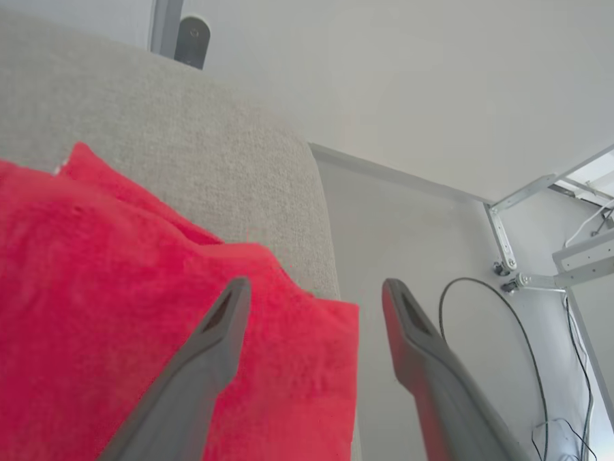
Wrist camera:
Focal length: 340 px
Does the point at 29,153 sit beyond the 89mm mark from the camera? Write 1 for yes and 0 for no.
1
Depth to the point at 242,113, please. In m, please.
Roughly 0.319m
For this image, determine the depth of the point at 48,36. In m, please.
Roughly 0.247m
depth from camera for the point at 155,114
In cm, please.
Roughly 26.2cm
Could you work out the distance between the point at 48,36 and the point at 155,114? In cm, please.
Roughly 9.6cm
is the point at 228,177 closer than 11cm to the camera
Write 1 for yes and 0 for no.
0
